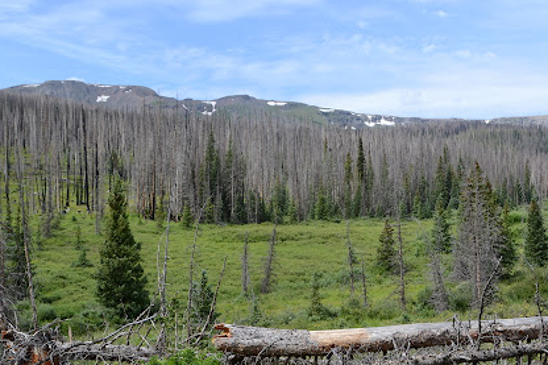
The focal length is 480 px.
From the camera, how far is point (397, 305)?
28352 millimetres

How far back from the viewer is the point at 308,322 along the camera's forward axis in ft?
82.6

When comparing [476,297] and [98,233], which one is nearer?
[476,297]

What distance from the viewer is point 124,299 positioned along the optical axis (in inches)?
1094

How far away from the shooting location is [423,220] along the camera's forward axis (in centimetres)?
7661

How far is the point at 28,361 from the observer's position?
6434 mm

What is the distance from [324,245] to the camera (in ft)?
176

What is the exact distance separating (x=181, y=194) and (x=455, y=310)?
5697 centimetres

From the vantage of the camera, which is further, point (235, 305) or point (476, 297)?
point (235, 305)

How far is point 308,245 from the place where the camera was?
53961mm

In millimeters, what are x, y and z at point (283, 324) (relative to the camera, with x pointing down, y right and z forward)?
(7242, 565, 24618)

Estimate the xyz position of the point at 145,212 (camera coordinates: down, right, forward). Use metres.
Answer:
(4.70, -19.60, 77.64)

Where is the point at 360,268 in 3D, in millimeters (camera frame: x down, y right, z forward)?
(7407, 7511, 40971)

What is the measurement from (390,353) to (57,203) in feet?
250

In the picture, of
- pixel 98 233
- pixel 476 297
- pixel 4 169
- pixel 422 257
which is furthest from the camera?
pixel 4 169

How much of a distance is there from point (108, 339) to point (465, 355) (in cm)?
483

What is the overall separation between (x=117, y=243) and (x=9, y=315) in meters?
18.2

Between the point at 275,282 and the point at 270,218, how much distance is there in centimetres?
4057

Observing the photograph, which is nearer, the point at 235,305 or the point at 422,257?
the point at 235,305

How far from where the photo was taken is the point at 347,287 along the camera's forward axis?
1417 inches

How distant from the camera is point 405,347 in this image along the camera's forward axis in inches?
284

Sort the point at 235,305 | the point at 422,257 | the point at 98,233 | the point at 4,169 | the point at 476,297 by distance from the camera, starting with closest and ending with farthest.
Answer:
the point at 476,297, the point at 235,305, the point at 422,257, the point at 98,233, the point at 4,169

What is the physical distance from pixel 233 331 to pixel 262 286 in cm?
2905
